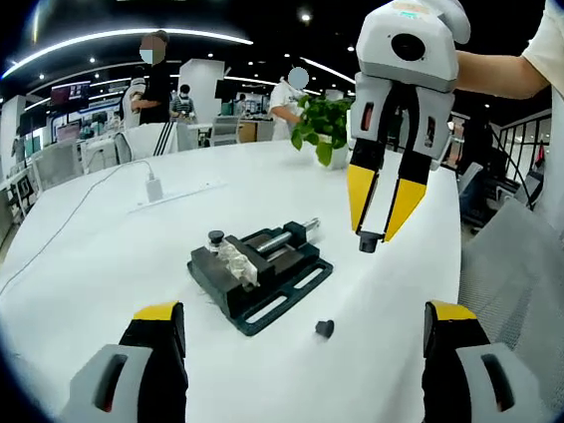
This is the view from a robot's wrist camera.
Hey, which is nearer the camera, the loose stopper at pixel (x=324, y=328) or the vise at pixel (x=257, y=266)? Going with the loose stopper.
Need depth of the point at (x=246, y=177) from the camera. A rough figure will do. Looks like 63 cm.
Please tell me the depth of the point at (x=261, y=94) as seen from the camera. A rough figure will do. Roughly 524 cm from the viewpoint.
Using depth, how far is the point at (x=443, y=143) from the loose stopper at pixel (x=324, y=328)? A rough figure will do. Around 19 cm, point to point.
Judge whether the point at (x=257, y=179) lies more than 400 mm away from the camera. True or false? True
